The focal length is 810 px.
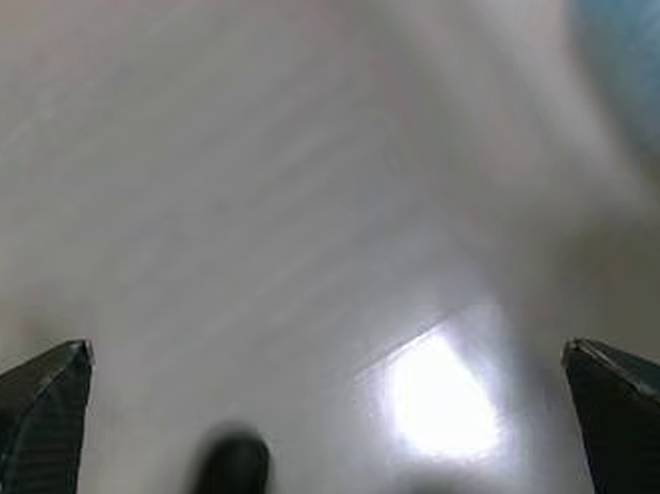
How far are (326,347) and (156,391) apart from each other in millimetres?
151

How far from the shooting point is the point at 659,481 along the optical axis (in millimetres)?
88

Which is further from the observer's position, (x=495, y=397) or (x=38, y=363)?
(x=495, y=397)

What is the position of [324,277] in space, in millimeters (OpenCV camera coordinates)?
(-6, 25, 656)

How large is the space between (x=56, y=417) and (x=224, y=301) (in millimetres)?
579

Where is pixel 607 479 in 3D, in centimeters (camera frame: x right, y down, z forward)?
(3.4, 2.9, 10.1)

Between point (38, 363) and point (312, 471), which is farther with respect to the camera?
point (312, 471)

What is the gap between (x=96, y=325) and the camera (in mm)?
703

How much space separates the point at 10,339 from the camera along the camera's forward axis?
732 mm

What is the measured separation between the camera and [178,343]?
26.42 inches

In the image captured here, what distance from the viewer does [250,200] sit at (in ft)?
2.25

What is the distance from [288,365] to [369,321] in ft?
0.25

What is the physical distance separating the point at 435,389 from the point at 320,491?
120mm

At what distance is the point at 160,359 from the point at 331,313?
0.15 metres

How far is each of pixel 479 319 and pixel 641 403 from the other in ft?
1.80

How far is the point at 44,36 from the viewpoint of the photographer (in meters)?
0.78

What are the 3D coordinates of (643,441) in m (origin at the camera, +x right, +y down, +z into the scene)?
(0.034, 0.022, 0.092)

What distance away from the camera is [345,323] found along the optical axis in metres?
0.64

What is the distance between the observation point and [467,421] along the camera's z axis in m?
0.62

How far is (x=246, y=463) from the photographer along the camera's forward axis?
25.62 inches
